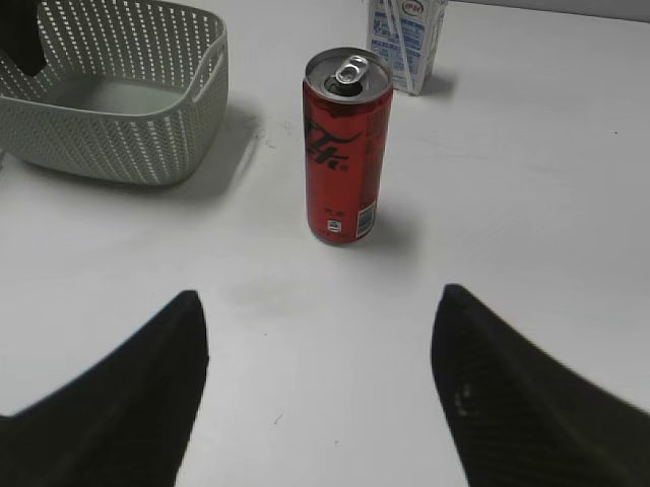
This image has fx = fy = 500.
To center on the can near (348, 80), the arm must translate right.
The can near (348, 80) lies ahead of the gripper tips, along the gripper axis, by 20 cm.
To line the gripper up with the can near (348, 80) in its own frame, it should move 2 cm to the right and 3 cm up.
